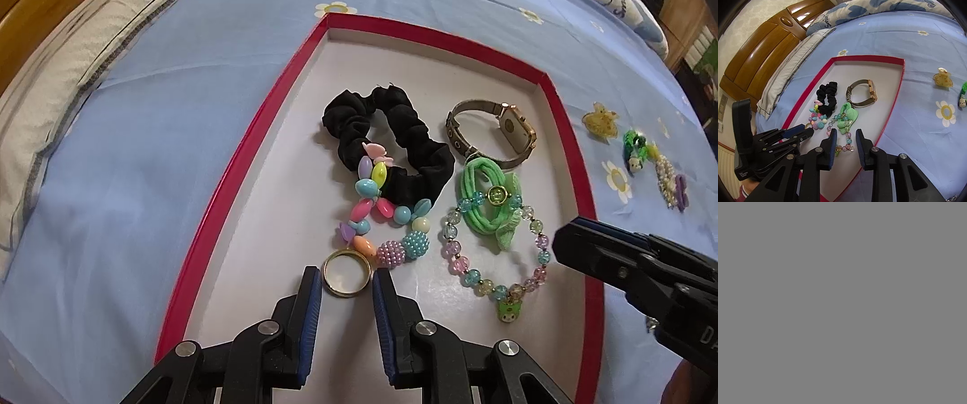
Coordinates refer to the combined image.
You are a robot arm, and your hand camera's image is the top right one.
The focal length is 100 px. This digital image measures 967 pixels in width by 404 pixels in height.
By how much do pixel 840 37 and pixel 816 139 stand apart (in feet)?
1.56

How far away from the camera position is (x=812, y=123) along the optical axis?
19.6 centimetres

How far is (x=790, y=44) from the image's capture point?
67.0cm

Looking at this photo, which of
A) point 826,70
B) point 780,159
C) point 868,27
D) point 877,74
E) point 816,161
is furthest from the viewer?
point 868,27

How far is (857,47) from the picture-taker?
27.4 centimetres

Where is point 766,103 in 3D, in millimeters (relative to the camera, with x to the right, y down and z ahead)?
(-417, -15, 390)

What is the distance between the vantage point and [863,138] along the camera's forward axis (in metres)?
0.10

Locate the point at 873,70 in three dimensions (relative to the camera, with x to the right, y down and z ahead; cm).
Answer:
(6.5, -8.2, 19.9)

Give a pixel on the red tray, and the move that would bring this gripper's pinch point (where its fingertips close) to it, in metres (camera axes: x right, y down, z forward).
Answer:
(884,93), offset (0.070, -0.060, 0.032)

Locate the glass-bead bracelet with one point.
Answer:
(842,131)

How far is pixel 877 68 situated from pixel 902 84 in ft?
0.24

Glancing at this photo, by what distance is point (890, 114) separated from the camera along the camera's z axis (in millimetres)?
115

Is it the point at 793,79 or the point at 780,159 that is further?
the point at 793,79

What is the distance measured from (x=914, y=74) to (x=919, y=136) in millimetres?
120

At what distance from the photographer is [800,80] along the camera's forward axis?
0.36 metres

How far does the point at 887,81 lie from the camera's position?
169 millimetres

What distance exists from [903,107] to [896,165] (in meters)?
0.10

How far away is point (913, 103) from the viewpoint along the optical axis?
0.416 feet

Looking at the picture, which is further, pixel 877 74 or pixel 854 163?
pixel 877 74
